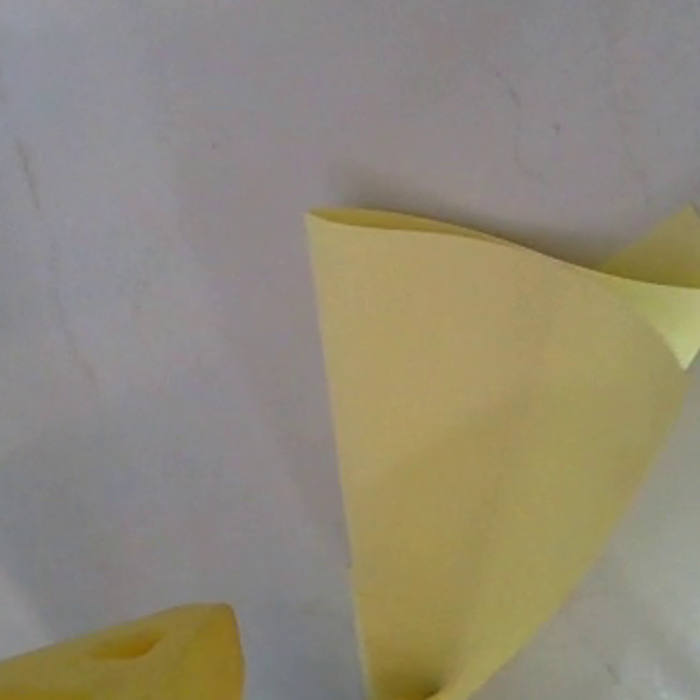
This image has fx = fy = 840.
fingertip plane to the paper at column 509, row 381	6.6 centimeters
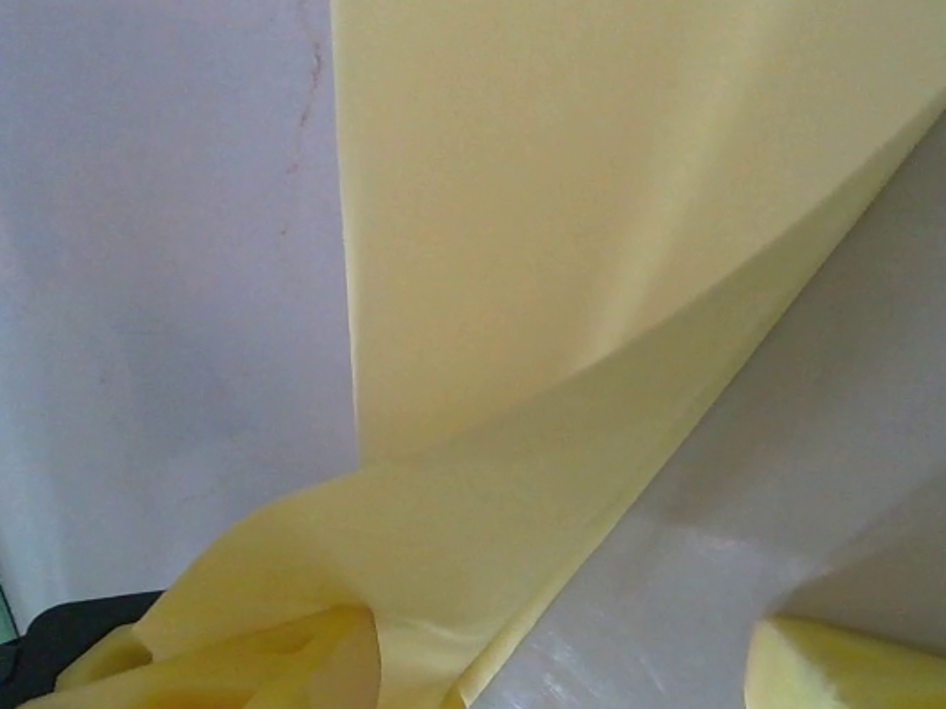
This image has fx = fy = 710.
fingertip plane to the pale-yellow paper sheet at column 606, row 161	1.9 centimeters
